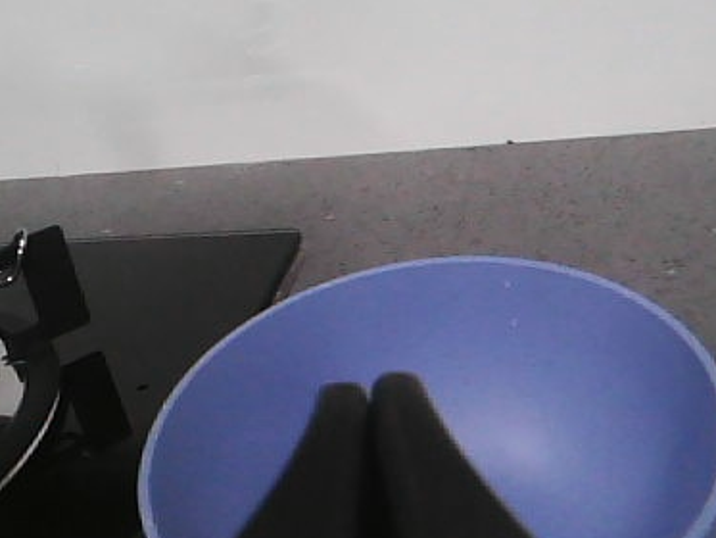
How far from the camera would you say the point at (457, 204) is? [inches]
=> 19.3 in
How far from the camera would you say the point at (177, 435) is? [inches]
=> 10.2 in
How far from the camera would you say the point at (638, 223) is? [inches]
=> 17.6 in
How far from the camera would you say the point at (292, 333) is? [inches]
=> 11.8 in
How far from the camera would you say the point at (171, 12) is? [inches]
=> 22.3 in
